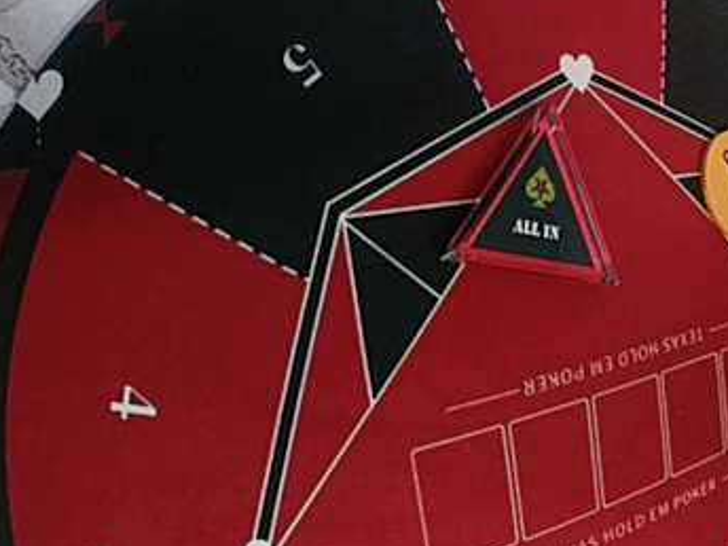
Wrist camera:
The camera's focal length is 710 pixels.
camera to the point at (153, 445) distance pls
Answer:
~7.8 inches
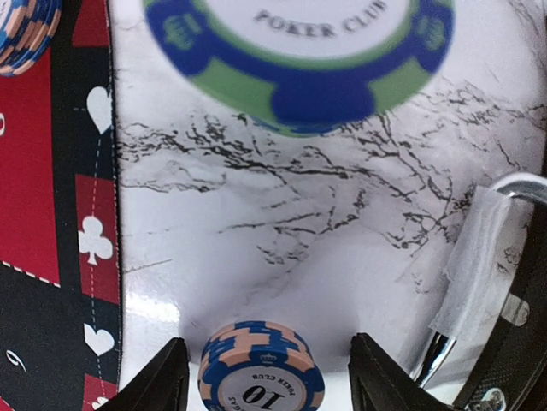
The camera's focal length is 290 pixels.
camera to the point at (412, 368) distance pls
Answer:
~3.8 inches
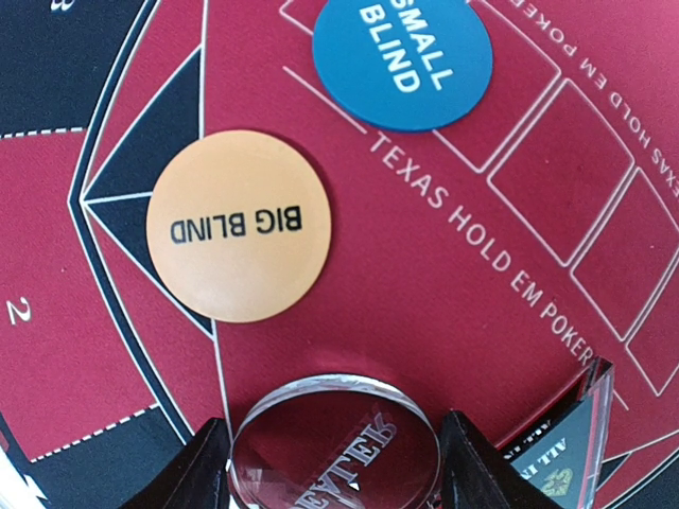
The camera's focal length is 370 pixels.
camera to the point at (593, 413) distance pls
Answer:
~3.4 inches
